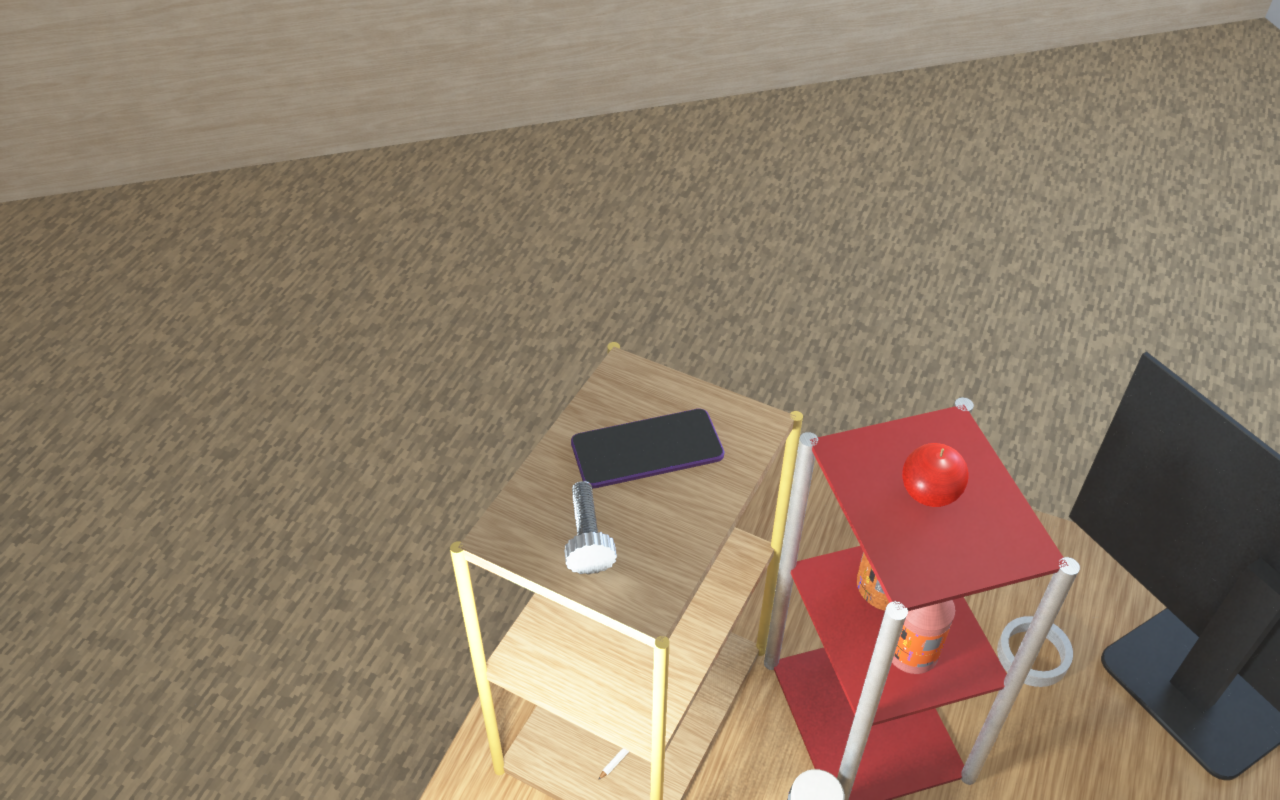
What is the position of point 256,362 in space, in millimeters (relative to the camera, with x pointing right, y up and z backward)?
(-1030, 101, -3138)

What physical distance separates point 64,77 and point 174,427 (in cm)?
117.4

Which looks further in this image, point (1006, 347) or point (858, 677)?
point (1006, 347)

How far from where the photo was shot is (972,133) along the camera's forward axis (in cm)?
386.8

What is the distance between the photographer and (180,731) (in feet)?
7.92

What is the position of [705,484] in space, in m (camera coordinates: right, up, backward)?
(0.067, -0.086, -1.192)

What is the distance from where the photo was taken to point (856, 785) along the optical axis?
1477 millimetres

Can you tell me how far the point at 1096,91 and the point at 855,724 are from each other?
3.39m

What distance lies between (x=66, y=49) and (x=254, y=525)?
1572mm

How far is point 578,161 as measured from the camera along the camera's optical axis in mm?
3755

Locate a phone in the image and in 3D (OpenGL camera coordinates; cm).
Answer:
(646, 448), at (0.7, -5.0, -121.3)

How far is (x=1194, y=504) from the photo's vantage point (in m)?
1.45

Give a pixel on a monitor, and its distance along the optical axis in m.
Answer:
(1199, 560), 1.475 m

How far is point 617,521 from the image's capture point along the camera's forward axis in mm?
1159

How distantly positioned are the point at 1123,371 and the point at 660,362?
123.9 cm

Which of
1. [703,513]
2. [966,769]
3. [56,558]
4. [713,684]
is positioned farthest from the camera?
[56,558]

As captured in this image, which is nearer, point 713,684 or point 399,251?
point 713,684

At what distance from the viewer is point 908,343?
3.20 metres

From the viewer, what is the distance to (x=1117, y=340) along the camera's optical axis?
3208mm
